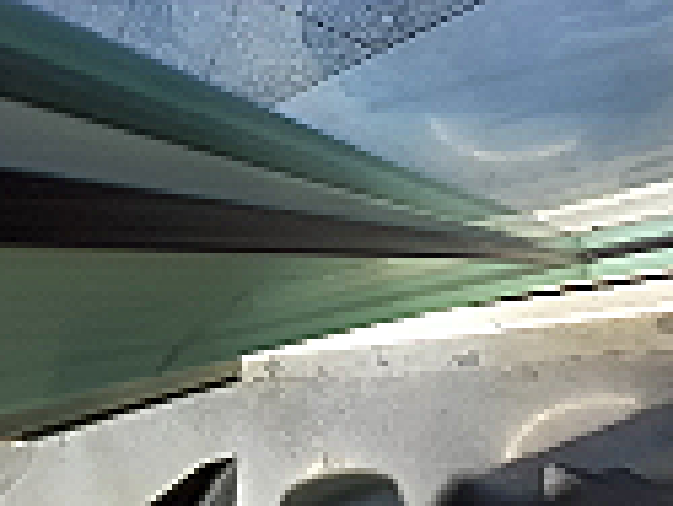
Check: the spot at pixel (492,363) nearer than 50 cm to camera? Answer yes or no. No.
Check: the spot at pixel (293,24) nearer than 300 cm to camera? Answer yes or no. Yes.
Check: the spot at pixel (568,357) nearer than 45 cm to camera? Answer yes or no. No.
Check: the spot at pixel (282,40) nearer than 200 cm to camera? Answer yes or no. Yes.
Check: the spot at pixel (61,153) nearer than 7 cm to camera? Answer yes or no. No.
